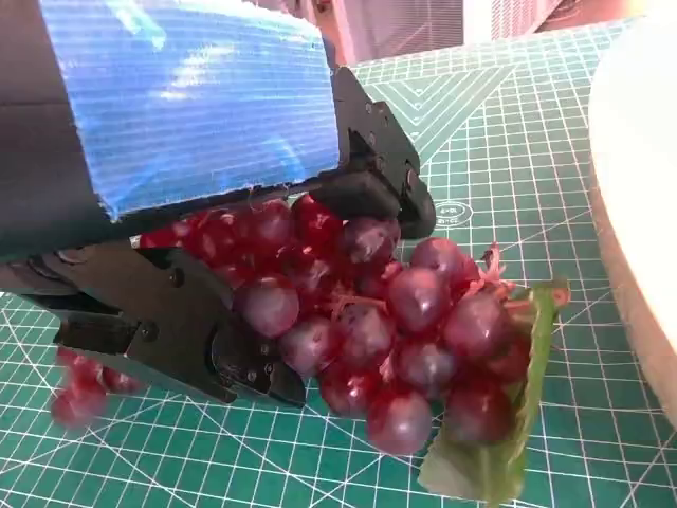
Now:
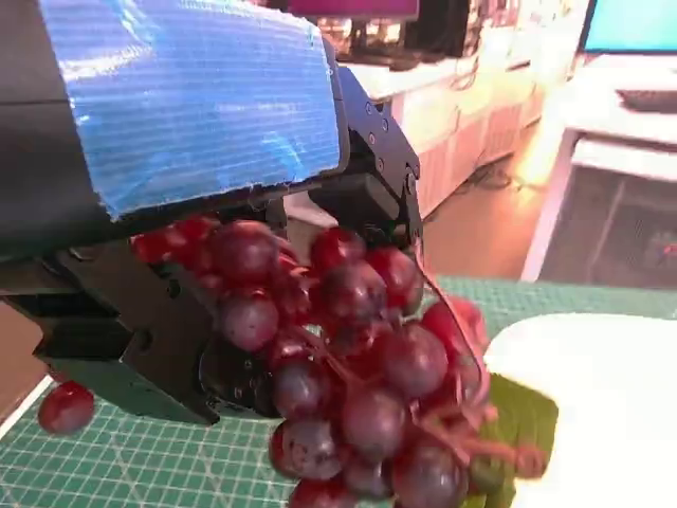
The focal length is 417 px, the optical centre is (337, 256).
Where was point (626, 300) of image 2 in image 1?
out of view
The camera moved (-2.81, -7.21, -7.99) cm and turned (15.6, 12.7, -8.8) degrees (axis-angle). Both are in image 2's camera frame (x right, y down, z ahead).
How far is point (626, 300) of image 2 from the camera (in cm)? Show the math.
Match in image 1: out of view, so can't triangulate
Estimated depth ≈ 40.5 cm
